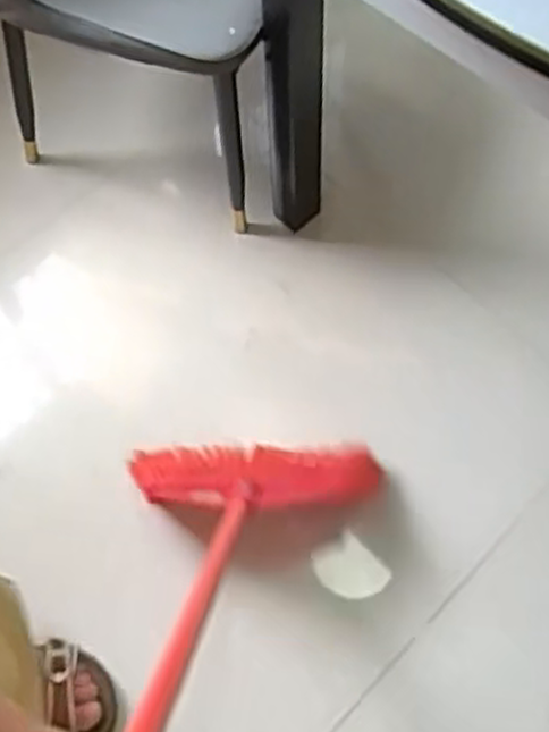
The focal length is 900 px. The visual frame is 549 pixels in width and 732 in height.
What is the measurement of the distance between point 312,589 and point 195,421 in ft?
0.88

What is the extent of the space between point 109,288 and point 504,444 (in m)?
0.62

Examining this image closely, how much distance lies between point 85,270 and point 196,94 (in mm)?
339

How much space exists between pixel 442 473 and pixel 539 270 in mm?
346

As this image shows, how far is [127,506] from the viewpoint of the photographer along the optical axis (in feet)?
4.35

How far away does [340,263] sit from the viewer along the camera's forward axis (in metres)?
1.41

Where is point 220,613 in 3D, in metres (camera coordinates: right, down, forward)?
(-0.073, 0.306, 1.267)

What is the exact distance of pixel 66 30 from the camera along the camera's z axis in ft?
3.49

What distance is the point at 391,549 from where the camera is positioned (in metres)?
1.28

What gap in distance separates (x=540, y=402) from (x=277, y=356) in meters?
0.37

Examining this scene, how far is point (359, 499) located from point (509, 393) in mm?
274

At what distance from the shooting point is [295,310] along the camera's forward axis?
54.02 inches

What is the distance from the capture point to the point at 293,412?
4.317 ft

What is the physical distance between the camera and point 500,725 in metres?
1.22

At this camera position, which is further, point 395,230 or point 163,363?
point 395,230

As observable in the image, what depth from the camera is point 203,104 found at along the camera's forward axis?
142.8cm

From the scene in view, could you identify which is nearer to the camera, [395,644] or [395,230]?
[395,644]

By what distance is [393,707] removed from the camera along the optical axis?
1226 mm

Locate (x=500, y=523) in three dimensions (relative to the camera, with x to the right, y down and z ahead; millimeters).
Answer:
(294, 192, 1270)

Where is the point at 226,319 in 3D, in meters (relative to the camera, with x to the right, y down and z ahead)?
(-0.074, -0.077, 1.371)
